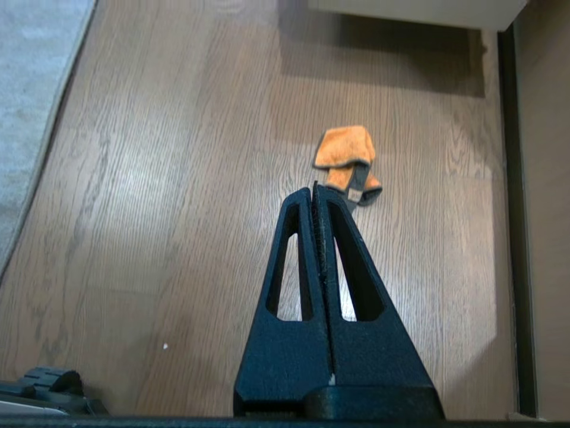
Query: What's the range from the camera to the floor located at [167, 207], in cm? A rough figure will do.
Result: 71 centimetres
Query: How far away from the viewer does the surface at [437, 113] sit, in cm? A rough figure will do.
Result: 80 centimetres
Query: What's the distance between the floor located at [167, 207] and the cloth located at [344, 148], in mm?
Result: 353 millimetres
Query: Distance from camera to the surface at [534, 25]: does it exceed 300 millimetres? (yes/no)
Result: Yes
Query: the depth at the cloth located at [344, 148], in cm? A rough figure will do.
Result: 73 centimetres
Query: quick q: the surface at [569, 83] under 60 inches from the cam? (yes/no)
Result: Yes
